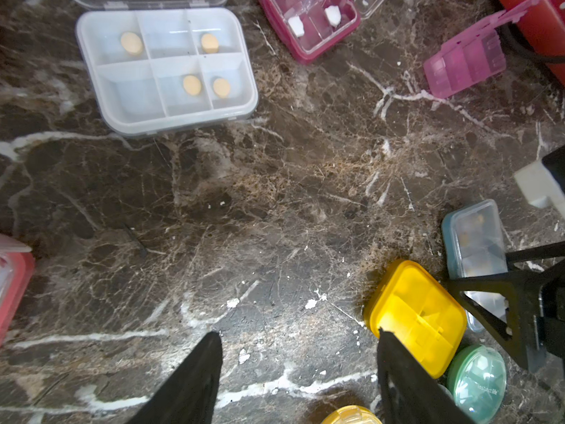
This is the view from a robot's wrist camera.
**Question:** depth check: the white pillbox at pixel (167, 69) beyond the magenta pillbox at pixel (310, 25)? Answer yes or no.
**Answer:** no

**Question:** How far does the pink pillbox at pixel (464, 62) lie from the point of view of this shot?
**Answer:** 21.3 centimetres

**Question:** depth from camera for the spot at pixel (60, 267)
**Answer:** 15.3 centimetres

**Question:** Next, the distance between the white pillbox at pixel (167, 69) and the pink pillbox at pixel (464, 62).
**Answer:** 25.6 centimetres

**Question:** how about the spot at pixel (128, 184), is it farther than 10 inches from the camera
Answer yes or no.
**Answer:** no

